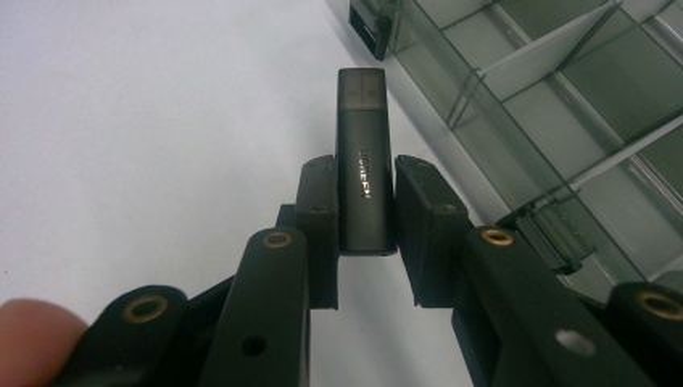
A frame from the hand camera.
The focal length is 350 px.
teleop here, will the dark USB stick near (363, 147) fit between the pads at 3 cm open? (yes/no) yes
How far is the dark USB stick near (363, 147) from me, looking through this camera (cm)? Reply in plain English. In this image, the depth of the dark USB stick near (363, 147) is roughly 10.1 cm.
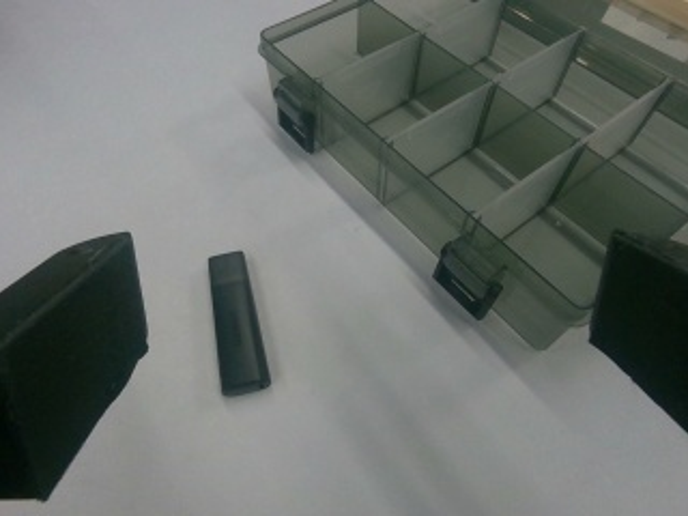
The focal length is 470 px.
How far is the dark USB stick near (239, 338) from me, looking through this camera (cm)? Reply in plain English. In this image, the depth of the dark USB stick near (239, 338) is roughly 17.9 cm.
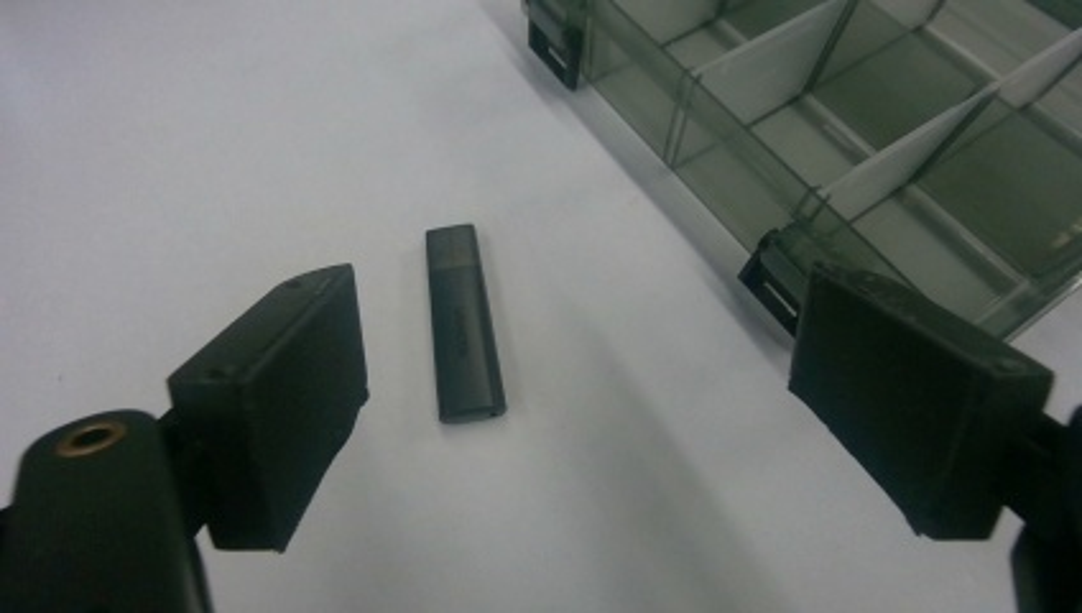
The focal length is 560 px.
How far is the dark USB stick near (463, 340) from me, looking through this camera (cm)? Reply in plain English. In this image, the depth of the dark USB stick near (463, 340) is roughly 15.5 cm.
